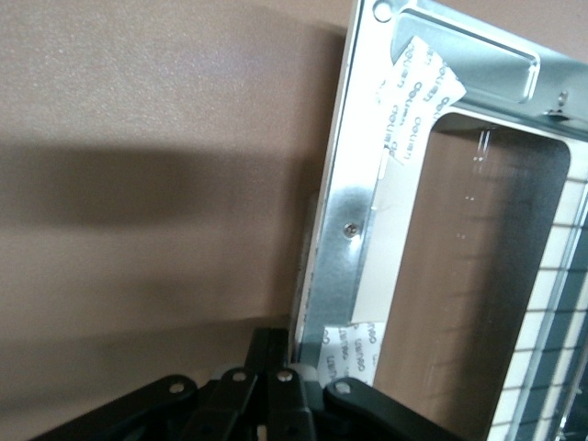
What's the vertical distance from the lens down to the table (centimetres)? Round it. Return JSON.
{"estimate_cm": 15}
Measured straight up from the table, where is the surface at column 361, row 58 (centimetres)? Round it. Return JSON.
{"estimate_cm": 4}
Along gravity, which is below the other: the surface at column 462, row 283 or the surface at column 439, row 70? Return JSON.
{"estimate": "surface at column 462, row 283"}
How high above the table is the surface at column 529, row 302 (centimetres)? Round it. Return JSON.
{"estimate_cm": 4}
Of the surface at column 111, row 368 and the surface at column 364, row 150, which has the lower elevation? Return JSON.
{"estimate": "surface at column 111, row 368"}
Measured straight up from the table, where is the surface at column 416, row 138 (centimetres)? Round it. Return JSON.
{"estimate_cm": 4}
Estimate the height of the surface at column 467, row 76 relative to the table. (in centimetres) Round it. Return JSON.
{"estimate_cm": 4}
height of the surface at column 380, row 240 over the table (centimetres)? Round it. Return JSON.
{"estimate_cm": 4}
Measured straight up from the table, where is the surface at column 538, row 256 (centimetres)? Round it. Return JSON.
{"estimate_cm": 3}
